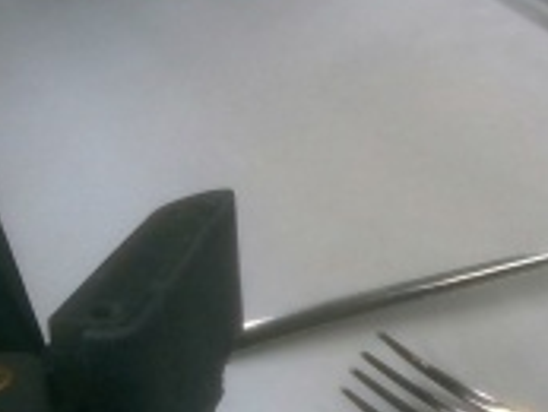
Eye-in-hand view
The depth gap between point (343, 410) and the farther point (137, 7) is 17 cm.
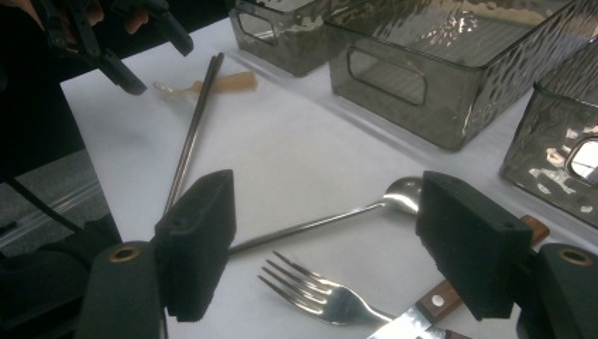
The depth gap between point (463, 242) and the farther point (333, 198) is 16 cm.
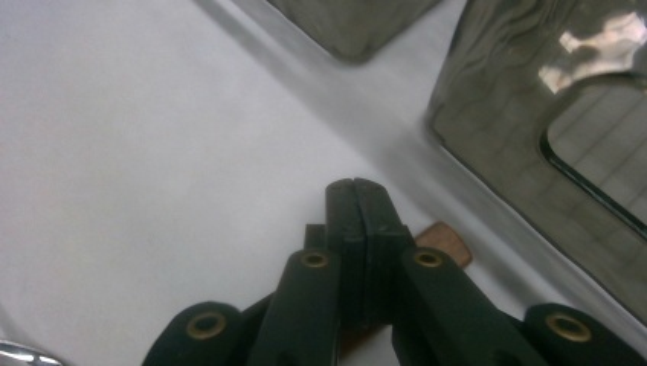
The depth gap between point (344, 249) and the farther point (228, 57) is 7 cm.
